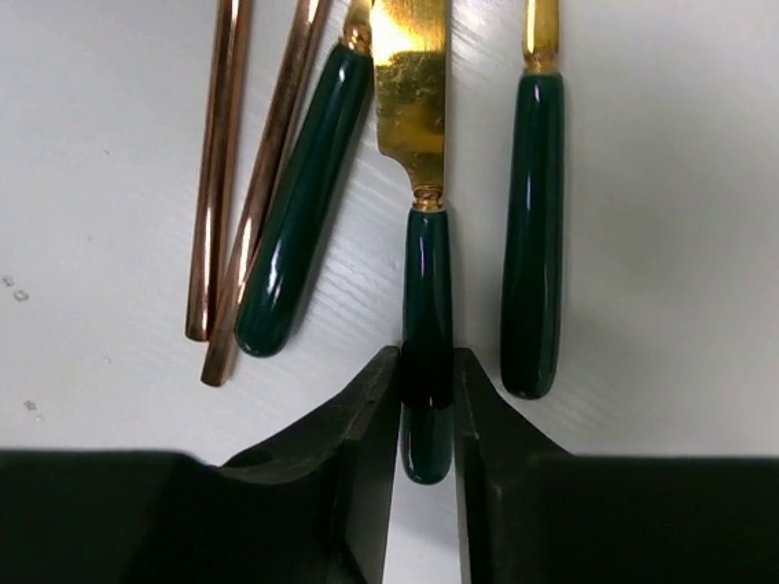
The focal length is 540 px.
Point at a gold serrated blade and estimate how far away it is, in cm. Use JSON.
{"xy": [410, 14], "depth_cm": 11.6}
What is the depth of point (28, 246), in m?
0.15
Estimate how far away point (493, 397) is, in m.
0.10
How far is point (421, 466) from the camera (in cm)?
15.1
